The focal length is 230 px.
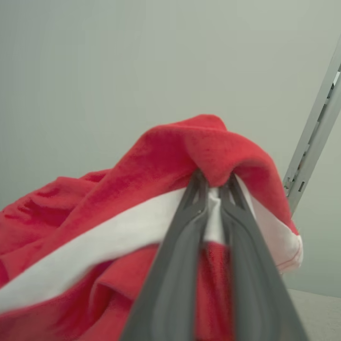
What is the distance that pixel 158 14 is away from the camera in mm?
577

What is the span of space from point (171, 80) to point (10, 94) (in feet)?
1.473

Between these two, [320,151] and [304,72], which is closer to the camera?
[304,72]

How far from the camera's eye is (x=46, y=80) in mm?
666

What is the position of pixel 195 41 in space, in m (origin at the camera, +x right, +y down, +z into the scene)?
(0.064, -0.338, 0.585)

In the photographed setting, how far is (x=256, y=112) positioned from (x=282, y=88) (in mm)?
94

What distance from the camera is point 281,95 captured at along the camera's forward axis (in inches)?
23.60

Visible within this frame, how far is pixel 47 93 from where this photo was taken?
678 mm

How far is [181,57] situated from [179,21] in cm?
8.5

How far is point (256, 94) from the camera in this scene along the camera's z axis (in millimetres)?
607

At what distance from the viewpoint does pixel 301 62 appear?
564 millimetres

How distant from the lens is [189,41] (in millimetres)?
587

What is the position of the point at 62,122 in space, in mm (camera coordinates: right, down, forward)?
(-303, -137, 700)

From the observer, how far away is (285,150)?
2.122ft

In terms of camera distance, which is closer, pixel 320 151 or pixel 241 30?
pixel 241 30

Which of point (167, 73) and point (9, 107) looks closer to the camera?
point (167, 73)

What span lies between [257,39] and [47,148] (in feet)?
2.182
